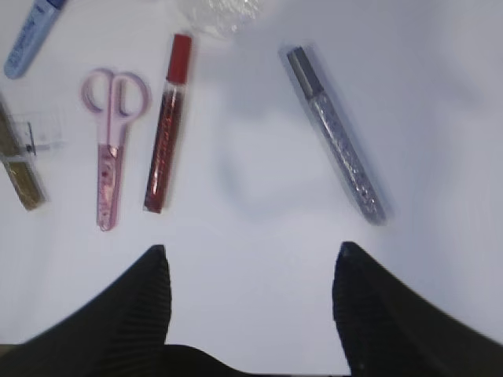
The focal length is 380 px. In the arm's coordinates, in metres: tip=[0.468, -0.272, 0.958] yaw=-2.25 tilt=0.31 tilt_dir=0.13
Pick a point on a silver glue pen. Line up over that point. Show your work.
Silver glue pen: pixel (322, 109)
Spot straight below the gripper: (296, 161)
Error right in the image ≈ 0.018 m
Error up in the image ≈ 0.038 m
Image right, in the arm's axes = (cos(yaw), sin(yaw)) = (cos(-2.25), sin(-2.25)) = (-0.628, -0.778)
Image up, in the arm's axes = (-sin(yaw), cos(yaw)) = (0.778, -0.628)
Move = error right × image right + error up × image up = 0.018 × (-0.628, -0.778) + 0.038 × (0.778, -0.628) = (0.018, -0.038) m
Target = tip + move = (0.468, -0.272) + (0.018, -0.038) = (0.486, -0.310) m
Length of the move = √(0.018² + (-0.038)²) = 0.042 m
Lined up to begin with (within 0.02 m)? 0.042 ≥ 0.02, so no
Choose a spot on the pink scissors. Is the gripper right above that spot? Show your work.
Pink scissors: pixel (112, 119)
Spot straight below the gripper: (296, 161)
Error right in the image ≈ -0.138 m
Error up in the image ≈ 0.028 m
Image right, in the arm's axes = (cos(yaw), sin(yaw)) = (cos(-2.25), sin(-2.25)) = (-0.628, -0.778)
Image up, in the arm's axes = (-sin(yaw), cos(yaw)) = (0.778, -0.628)
Move = error right × image right + error up × image up = -0.138 × (-0.628, -0.778) + 0.028 × (0.778, -0.628) = (0.108, 0.090) m
Target = tip + move = (0.468, -0.272) + (0.108, 0.090) = (0.576, -0.182) m
Length of the move = √(0.108² + 0.090²) = 0.141 m
Lined up (within 0.02 m)? 0.141 ≥ 0.02, so no
